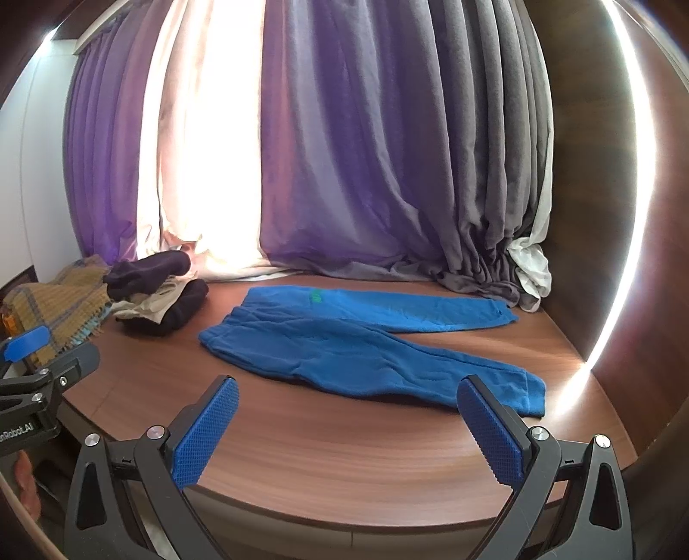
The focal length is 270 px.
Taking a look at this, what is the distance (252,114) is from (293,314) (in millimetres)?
556

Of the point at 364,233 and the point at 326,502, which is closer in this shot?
the point at 326,502

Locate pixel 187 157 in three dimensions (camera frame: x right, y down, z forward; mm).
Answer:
(-453, -385, 556)

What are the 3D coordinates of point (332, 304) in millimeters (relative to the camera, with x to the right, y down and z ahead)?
(-40, 22, 598)

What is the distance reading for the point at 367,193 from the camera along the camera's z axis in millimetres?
671

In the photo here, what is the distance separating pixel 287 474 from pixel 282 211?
0.618 m

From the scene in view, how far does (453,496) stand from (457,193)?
57.1cm

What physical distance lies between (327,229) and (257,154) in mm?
303

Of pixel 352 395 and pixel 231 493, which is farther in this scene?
pixel 352 395

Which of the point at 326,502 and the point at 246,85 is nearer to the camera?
the point at 326,502

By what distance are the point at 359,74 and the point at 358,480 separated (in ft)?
2.499

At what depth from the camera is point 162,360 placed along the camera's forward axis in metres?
0.411

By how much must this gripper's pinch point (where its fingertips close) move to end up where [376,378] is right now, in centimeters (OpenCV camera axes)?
(3.9, 9.3, 26.1)

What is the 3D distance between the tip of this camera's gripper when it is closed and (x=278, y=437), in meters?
0.250

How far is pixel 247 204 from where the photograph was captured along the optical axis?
27.28 inches

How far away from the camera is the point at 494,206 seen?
49.6 cm

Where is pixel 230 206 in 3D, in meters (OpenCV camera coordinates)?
(-0.352, -0.258, 0.682)

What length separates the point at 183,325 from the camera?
0.522 meters

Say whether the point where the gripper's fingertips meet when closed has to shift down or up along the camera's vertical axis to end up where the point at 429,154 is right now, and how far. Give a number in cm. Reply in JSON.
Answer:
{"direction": "up", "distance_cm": 35.3}

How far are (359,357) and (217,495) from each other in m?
0.317

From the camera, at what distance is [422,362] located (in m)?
0.430

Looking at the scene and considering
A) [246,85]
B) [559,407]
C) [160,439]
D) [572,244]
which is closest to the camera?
[160,439]

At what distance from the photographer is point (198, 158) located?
575 mm

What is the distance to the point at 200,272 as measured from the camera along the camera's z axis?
0.716 meters

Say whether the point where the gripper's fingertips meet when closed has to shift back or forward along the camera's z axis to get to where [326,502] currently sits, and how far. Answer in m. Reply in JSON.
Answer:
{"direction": "forward", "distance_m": 0.094}

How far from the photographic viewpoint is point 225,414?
9.3 centimetres

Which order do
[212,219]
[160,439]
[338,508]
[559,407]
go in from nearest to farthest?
[160,439]
[338,508]
[559,407]
[212,219]
